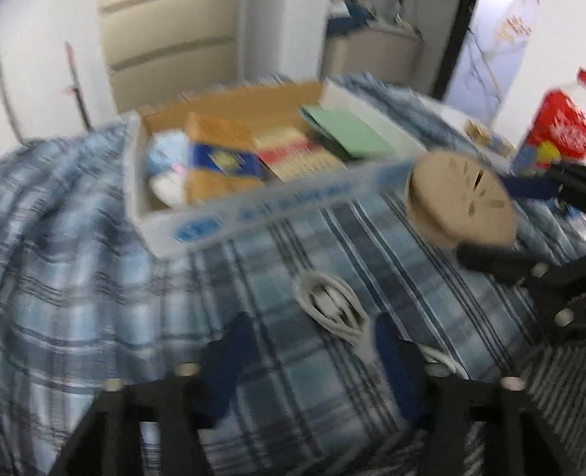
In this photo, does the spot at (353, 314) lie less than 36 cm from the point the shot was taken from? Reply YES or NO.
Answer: YES
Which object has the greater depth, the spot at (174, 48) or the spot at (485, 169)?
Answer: spot at (174, 48)
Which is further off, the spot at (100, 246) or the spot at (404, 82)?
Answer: spot at (404, 82)
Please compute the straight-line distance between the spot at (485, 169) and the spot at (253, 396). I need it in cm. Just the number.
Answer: 20.1
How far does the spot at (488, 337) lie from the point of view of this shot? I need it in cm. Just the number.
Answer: 14.3
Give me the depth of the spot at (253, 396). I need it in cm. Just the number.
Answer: 12.0
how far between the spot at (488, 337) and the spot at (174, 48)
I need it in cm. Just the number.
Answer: 116.0
